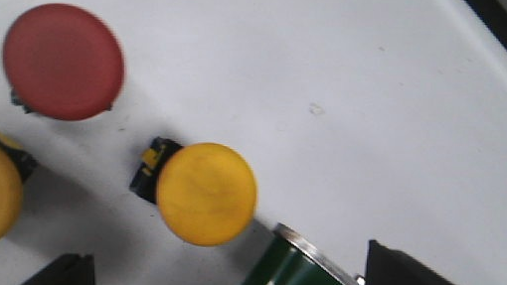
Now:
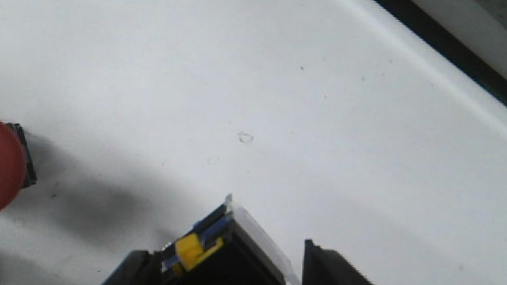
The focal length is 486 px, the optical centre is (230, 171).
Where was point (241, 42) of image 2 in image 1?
[329, 11]
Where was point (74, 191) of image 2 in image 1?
[141, 128]
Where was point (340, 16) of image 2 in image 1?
[430, 5]
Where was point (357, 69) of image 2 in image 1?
[437, 62]
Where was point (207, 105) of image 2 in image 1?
[284, 69]
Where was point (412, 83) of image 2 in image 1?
[487, 88]
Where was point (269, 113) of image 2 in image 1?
[344, 89]
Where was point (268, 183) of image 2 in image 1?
[330, 160]
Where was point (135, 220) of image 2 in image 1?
hidden
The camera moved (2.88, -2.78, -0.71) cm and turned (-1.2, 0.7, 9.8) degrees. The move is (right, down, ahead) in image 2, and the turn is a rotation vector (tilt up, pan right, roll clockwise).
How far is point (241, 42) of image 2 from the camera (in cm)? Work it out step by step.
Match in image 1: (329, 11)
Lens distortion: small
With the camera's turn undone = (329, 11) rotated by (1.2, -0.7, -9.8) degrees = (294, -14)
Shift in y = -14 − 42 = -56 px
Pixels from centre = -14 − 171 = -185 px
Depth = (focal length × move down − pixels from centre × move ahead) ÷ shift = (486 × (-2.78) − (-185) × (-0.71)) ÷ (-56) = (-1351.08 − 131.35) ÷ (-56) = -1482.43 ÷ (-56) = 26.5 cm
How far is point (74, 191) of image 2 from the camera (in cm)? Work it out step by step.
Match in image 1: (141, 128)
Lens distortion: small
With the camera's turn undone = (141, 128) rotated by (1.2, -0.7, -9.8) degrees = (128, 134)
Shift in y = 134 − 191 = -57 px
Pixels from centre = 134 − 171 = -37 px
Depth = (focal length × move down − pixels from centre × move ahead) ÷ shift = (486 × (-2.78) − (-37) × (-0.71)) ÷ (-57) = (-1351.08 − 26.27) ÷ (-57) = -1377.35 ÷ (-57) = 24.2 cm
